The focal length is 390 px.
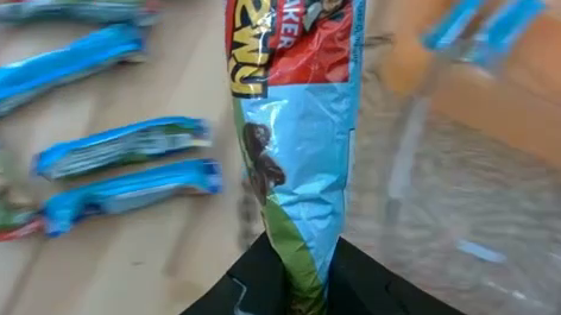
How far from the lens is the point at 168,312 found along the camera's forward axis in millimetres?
277

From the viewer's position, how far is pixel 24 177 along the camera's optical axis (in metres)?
0.278

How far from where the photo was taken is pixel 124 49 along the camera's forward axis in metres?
0.298

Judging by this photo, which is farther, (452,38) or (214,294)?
(452,38)

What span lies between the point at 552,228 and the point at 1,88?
1.556ft

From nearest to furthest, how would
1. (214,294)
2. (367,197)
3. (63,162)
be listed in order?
(214,294) < (63,162) < (367,197)

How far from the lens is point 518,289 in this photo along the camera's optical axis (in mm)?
335

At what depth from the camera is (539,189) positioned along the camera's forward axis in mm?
364

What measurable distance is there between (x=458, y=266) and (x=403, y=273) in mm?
51

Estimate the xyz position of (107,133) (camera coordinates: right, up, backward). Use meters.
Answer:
(-0.127, 0.017, -0.278)

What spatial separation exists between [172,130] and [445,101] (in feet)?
0.778

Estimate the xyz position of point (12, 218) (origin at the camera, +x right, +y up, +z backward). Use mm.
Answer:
(-185, -42, -253)

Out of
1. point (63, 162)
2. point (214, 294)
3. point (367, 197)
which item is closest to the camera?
point (214, 294)

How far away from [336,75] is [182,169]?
225 mm

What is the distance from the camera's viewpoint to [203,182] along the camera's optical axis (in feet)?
0.927

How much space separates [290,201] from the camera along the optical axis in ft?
0.253

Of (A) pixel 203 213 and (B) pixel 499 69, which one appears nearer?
(A) pixel 203 213

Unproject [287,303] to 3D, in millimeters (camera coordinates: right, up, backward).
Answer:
(1, -30, -79)

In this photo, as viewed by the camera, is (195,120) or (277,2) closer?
(277,2)

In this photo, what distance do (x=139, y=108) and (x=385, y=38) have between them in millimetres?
234

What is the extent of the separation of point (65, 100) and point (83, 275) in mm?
137

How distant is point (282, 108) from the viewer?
0.076 metres

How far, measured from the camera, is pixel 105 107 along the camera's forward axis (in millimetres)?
304
